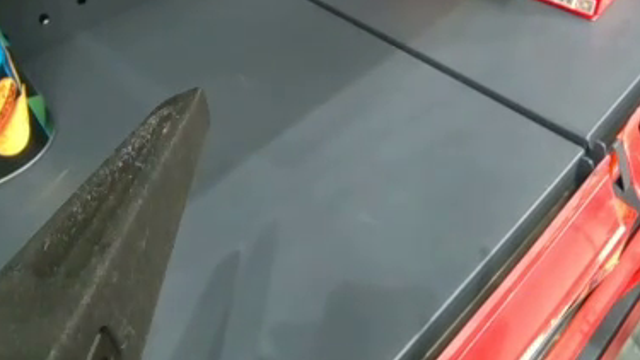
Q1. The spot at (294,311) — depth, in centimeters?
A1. 20.1 centimeters.

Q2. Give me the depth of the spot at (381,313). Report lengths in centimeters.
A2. 19.7 centimeters.

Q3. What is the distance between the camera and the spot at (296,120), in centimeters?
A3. 26.1 centimeters.

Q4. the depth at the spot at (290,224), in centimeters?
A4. 22.5 centimeters.

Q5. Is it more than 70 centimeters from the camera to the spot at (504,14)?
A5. No.

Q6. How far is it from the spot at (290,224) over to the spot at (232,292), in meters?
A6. 0.034 meters.

